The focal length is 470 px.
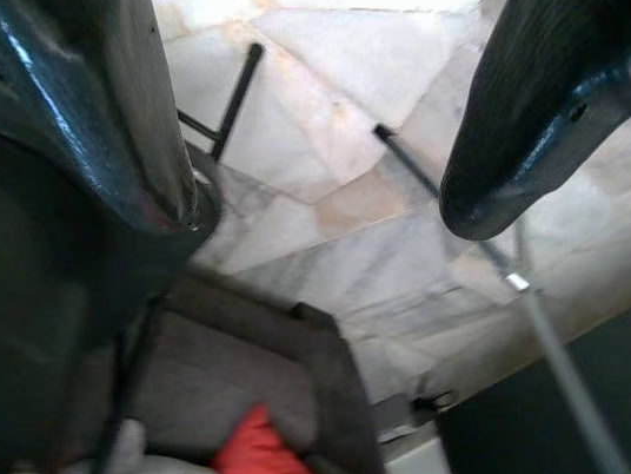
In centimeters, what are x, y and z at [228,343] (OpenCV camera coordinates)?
(-16.6, 20.4, 87.8)

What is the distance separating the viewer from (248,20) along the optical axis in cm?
73.7

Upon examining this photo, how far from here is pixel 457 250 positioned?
1094mm

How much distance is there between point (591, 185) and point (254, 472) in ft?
2.956

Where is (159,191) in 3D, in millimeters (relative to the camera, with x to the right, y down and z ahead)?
(-27, -8, 81)

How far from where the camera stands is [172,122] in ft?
0.272

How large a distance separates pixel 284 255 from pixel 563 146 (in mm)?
998

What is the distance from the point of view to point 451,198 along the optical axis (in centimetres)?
9.7

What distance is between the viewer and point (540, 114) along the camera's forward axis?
0.066m

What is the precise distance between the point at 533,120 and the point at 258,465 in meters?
0.845

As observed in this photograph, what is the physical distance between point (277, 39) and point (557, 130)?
76.3 centimetres

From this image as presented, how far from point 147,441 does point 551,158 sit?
0.847 meters

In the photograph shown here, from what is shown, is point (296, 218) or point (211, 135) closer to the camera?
point (211, 135)

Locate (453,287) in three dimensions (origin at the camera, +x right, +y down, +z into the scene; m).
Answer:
(0.350, 0.127, 1.175)

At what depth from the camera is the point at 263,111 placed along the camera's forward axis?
837mm

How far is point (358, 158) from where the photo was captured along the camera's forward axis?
3.005 feet

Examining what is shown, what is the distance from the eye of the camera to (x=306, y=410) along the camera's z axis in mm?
896

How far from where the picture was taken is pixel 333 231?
102.7cm

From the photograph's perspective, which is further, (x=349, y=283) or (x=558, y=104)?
(x=349, y=283)

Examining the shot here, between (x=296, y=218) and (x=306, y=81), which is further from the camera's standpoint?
(x=296, y=218)

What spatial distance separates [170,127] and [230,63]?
29.73 inches

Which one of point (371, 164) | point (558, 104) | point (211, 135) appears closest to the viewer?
point (558, 104)

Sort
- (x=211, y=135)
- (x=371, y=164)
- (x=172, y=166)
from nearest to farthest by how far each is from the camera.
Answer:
1. (x=172, y=166)
2. (x=211, y=135)
3. (x=371, y=164)
